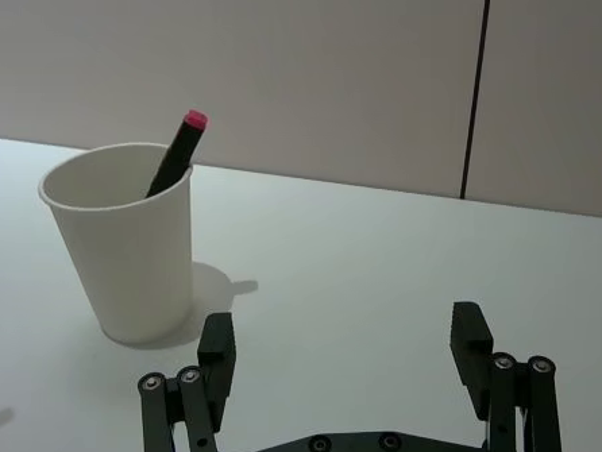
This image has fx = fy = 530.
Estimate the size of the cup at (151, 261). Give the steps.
Real span ~ 12.5 cm
Endpoints: (99, 149), (180, 323)
Apparent span = sqrt((180 - 99)**2 + (323 - 149)**2) = 192 px
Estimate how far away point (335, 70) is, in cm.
47.7
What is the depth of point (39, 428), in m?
0.289
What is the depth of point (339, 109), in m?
0.494
